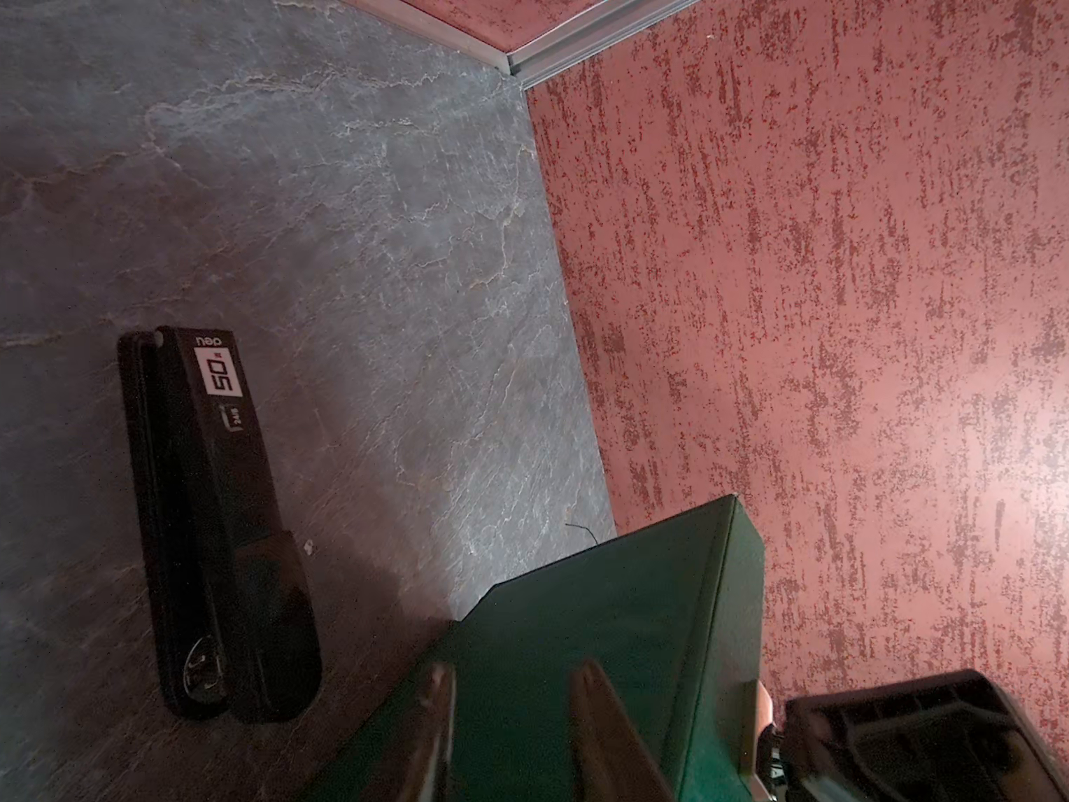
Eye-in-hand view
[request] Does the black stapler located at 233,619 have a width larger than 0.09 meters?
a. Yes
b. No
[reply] b
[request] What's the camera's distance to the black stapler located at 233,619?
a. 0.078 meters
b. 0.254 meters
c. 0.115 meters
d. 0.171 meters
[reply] d
